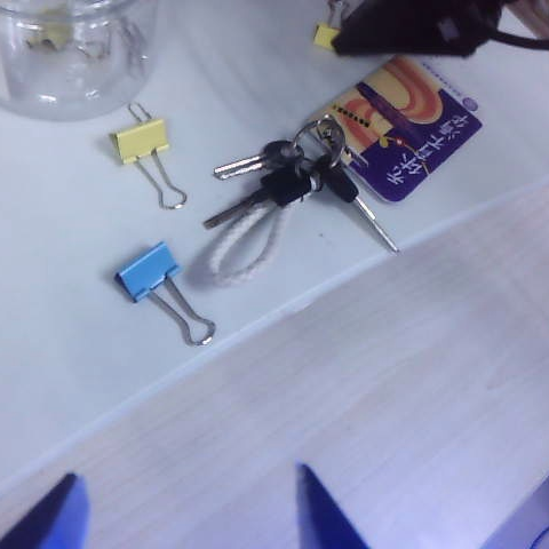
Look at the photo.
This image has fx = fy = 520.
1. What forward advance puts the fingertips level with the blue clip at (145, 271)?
134 mm.
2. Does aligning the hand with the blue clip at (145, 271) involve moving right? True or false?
false
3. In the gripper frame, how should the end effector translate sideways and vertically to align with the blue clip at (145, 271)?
Left by 33 mm; down by 29 mm.
